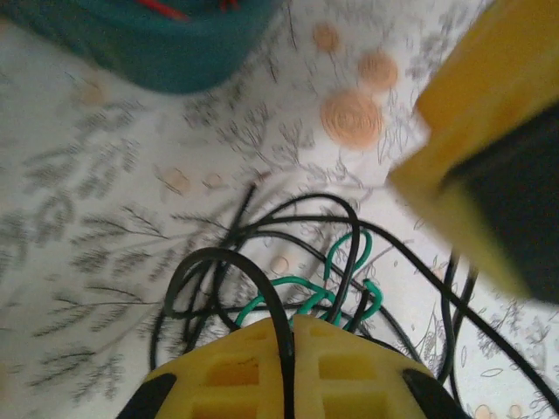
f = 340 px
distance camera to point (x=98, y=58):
16 centimeters
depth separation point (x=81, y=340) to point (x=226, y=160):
3 centimeters
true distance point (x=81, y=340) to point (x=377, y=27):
24 centimeters
